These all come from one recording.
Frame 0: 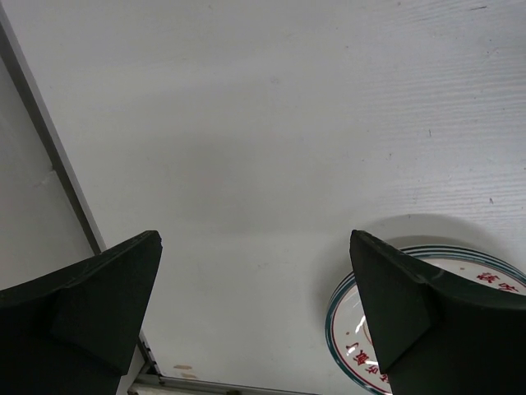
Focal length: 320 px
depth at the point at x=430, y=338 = 7.8 cm
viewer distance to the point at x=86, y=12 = 28.1 cm
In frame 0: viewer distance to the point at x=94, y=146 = 34.1 cm
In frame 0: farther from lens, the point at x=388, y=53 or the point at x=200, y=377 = the point at x=200, y=377
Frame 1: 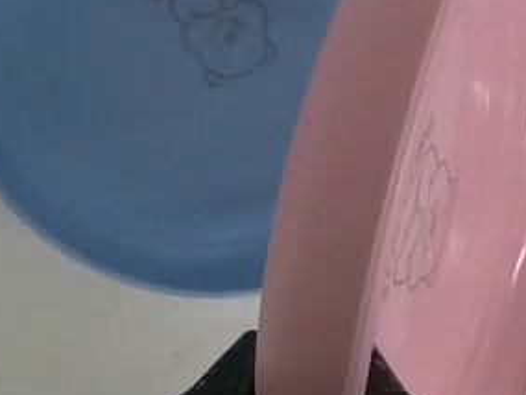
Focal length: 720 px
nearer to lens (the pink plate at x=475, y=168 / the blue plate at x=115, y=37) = the pink plate
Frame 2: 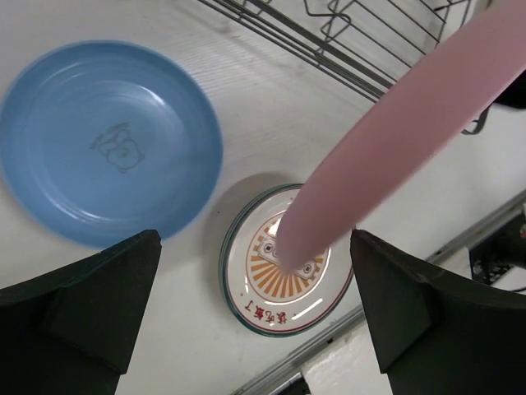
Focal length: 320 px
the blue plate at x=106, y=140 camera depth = 32.0 cm
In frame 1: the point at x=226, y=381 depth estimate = 11.1 cm
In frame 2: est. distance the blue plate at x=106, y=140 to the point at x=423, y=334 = 32.5 cm
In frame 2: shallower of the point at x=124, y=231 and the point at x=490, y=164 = the point at x=124, y=231
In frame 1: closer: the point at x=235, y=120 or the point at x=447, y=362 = the point at x=447, y=362
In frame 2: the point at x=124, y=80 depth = 31.8 cm
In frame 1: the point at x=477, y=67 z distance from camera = 17.9 cm
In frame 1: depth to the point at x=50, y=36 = 25.5 cm
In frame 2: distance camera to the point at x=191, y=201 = 35.4 cm
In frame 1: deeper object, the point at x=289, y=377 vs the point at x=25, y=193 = the point at x=25, y=193
